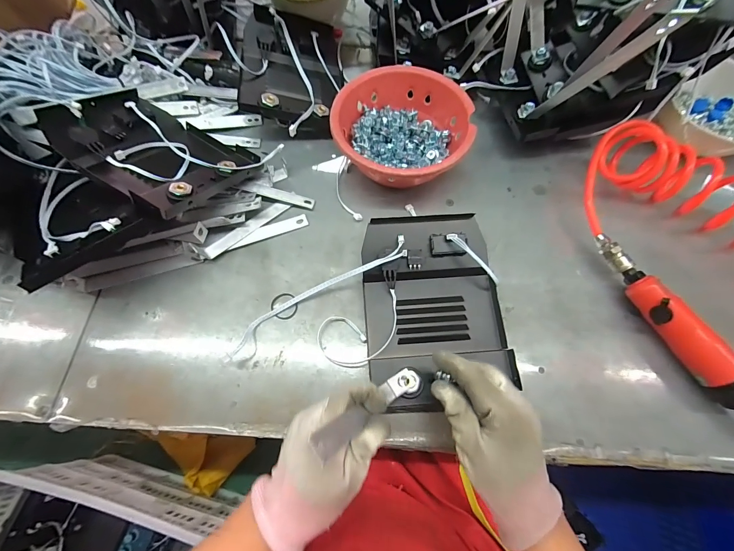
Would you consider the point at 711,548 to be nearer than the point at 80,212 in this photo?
No

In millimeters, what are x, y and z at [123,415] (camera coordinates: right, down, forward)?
(-258, 149, 344)

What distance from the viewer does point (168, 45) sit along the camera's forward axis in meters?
0.498

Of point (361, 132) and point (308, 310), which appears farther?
point (361, 132)

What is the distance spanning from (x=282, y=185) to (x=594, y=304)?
424 millimetres

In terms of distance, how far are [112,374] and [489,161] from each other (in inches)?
21.60

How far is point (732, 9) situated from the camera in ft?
1.082

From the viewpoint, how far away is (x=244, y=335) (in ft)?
1.223

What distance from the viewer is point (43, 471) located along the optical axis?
2.661ft

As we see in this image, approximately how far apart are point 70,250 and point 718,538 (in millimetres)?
1335

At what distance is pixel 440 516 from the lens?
15.05 inches

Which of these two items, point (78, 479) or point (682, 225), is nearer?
point (682, 225)

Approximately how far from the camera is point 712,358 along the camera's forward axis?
0.325m

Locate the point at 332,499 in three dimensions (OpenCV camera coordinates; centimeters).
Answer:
(-2.5, 16.2, 23.5)

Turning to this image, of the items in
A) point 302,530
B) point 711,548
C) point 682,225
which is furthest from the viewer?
point 711,548

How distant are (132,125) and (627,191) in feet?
2.240

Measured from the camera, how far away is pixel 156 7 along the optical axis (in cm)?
49.3

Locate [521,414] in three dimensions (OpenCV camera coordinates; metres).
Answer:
(0.118, 0.106, 0.248)

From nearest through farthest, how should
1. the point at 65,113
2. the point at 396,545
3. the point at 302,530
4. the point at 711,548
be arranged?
the point at 302,530 → the point at 396,545 → the point at 65,113 → the point at 711,548

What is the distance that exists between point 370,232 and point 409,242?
0.047 metres

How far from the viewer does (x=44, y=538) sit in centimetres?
85.2

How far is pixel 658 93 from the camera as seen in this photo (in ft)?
1.349

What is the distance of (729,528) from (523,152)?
0.977 meters
